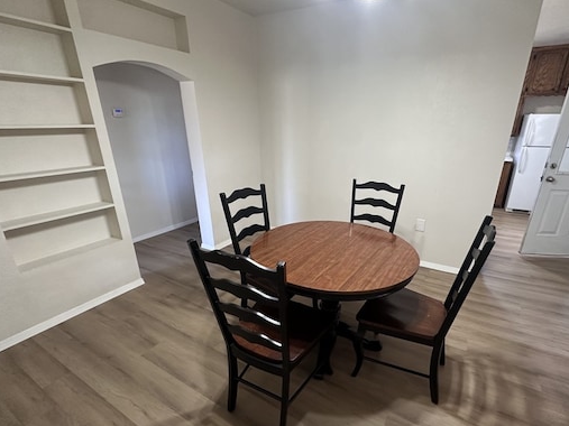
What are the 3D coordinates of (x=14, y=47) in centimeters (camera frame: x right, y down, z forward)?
(-179, -110, 217)

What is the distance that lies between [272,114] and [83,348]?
3046 millimetres

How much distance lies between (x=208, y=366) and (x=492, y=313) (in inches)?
91.0

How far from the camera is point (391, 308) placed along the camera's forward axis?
1599 mm

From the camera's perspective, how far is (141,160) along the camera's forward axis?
4.02 metres

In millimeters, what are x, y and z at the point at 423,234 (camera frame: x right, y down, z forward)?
(1561, 250, 2990)

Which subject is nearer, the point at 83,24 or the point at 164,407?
the point at 164,407

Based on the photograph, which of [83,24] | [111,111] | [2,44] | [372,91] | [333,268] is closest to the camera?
[333,268]

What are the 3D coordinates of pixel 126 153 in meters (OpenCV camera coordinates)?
(-1.97, -0.74, 3.85)

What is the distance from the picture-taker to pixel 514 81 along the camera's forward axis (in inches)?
90.3

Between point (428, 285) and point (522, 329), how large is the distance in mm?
820

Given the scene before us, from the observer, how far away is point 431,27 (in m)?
2.54

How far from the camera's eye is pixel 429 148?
277 centimetres

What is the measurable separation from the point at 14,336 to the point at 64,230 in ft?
2.78

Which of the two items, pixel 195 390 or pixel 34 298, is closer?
pixel 195 390

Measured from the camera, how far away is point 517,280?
2.65 metres

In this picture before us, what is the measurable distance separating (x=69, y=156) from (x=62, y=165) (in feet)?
0.29

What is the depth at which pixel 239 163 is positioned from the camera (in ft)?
12.2

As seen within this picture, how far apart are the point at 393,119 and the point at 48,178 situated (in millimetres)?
3094

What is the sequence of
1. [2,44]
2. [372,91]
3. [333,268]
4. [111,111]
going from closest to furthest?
[333,268]
[2,44]
[372,91]
[111,111]

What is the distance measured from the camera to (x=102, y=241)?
2728mm

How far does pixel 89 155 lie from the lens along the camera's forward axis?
8.62 ft

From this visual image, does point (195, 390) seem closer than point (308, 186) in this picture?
Yes
